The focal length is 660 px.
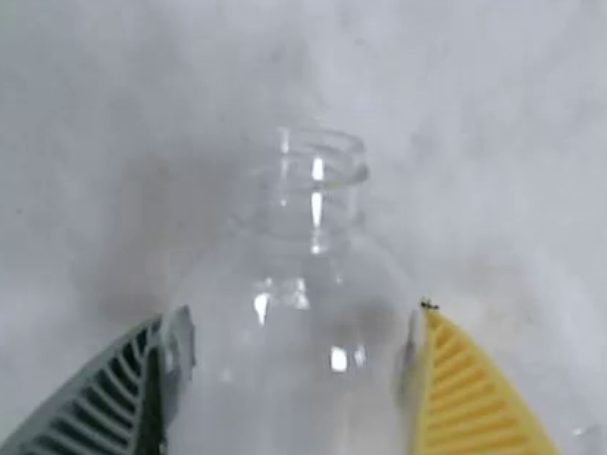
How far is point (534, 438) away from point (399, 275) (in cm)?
4.6

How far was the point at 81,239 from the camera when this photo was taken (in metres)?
0.13

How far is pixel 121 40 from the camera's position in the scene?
0.391 feet

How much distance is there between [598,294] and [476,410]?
0.05 meters

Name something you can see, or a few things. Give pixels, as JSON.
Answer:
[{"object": "clear bottle", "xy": [315, 206]}]

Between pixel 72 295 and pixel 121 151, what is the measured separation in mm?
31

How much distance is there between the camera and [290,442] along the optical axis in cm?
13.3

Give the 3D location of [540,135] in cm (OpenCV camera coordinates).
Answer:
(4.4, -1.7, 12.8)

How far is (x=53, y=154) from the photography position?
0.12 metres

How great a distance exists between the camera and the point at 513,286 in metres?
0.14

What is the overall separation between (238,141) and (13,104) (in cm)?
4.2

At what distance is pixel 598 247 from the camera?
0.13 metres

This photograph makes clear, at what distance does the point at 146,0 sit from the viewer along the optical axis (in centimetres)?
11.8

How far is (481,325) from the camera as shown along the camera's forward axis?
0.452ft

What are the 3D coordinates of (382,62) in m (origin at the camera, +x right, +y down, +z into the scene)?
(0.015, -0.030, 0.123)
